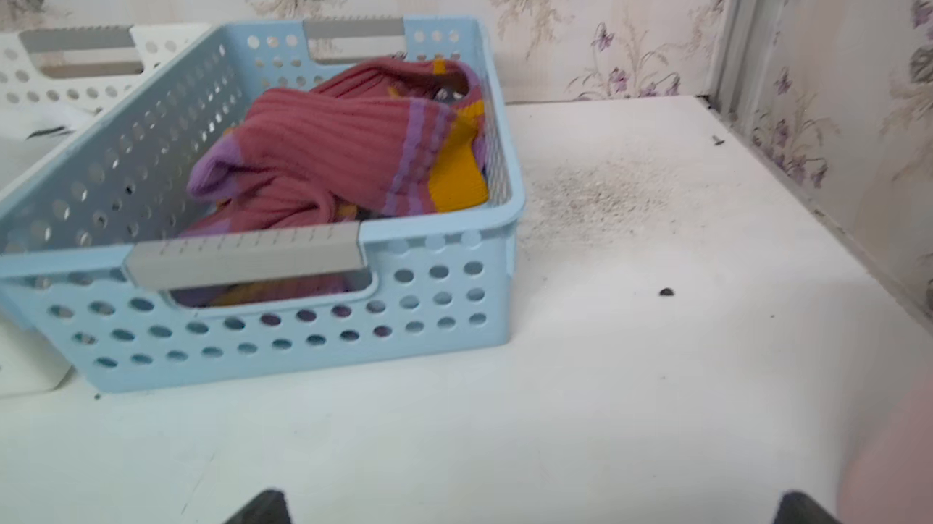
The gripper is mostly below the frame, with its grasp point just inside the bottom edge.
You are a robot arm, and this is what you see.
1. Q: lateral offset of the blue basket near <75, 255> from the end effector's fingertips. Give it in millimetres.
left by 156
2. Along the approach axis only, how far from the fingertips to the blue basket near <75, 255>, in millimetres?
85
